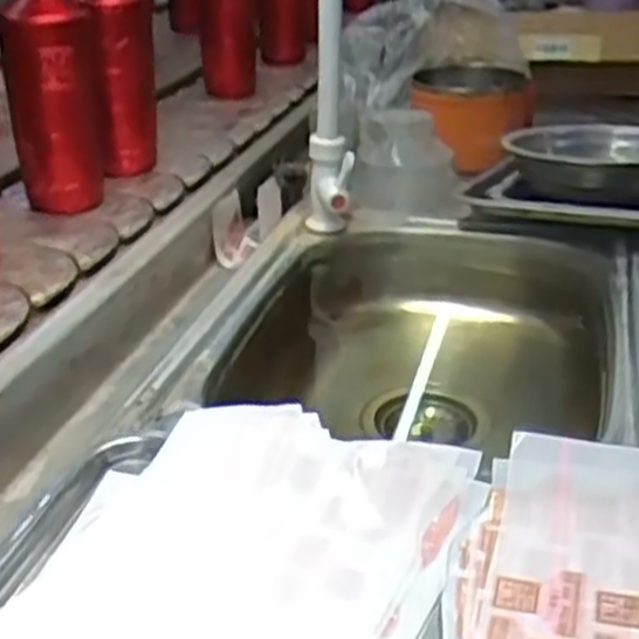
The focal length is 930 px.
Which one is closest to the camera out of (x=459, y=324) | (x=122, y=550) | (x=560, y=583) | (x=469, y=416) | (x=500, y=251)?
(x=560, y=583)

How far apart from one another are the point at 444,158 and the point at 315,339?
23.1cm

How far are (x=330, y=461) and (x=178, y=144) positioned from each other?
75.4 centimetres

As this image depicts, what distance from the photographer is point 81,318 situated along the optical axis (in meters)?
0.680

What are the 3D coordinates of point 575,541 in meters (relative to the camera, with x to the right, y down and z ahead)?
(0.135, 0.117, 0.482)

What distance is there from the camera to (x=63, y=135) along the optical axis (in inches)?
35.15

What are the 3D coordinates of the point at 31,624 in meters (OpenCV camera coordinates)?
(-0.142, 0.150, 0.451)

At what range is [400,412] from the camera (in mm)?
736

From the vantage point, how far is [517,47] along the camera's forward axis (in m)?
1.293

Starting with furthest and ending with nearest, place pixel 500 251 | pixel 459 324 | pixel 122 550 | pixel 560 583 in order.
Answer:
pixel 500 251, pixel 459 324, pixel 122 550, pixel 560 583

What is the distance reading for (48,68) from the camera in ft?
2.798

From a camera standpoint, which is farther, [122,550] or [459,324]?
[459,324]

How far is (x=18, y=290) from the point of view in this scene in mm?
747

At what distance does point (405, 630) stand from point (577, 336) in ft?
1.517

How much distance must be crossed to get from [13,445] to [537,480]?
1.107 feet

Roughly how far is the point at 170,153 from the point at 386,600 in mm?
849

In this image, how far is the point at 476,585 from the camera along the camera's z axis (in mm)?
466

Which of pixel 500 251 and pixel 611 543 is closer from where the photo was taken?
pixel 611 543

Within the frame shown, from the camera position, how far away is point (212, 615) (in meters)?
0.463

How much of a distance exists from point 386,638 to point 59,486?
209mm

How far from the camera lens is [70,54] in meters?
0.876

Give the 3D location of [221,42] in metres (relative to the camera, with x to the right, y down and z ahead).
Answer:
(-0.137, -0.389, 1.350)

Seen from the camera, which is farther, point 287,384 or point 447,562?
point 287,384
